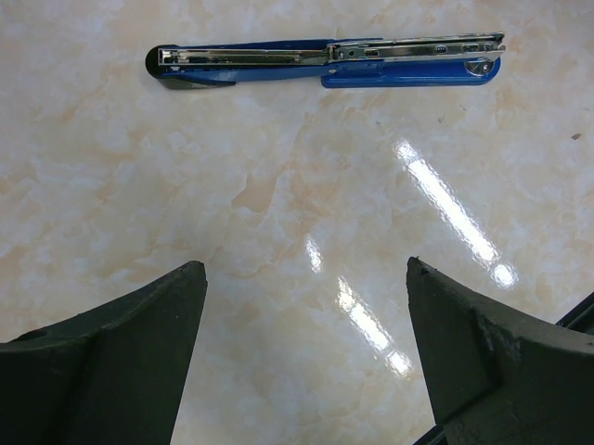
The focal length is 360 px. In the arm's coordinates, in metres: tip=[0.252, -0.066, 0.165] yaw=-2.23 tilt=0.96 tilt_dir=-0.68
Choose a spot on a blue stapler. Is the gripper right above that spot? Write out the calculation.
Blue stapler: at (465, 59)
Going straight down, the gripper lands at: (303, 262)
Error right in the image ≈ 0.133 m
Error up in the image ≈ 0.164 m
Image right, in the arm's axes = (cos(yaw), sin(yaw)) = (cos(-2.23), sin(-2.23)) = (-0.612, -0.790)
Image up, in the arm's axes = (-sin(yaw), cos(yaw)) = (0.790, -0.612)
Move = error right × image right + error up × image up = 0.133 × (-0.612, -0.790) + 0.164 × (0.790, -0.612) = (0.048, -0.205) m
Goal = tip + move = (0.252, -0.066) + (0.048, -0.205) = (0.300, -0.271) m
Length of the move = √(0.048² + (-0.205)²) = 0.211 m
Lined up (within 0.02 m)? 0.211 ≥ 0.02, so no
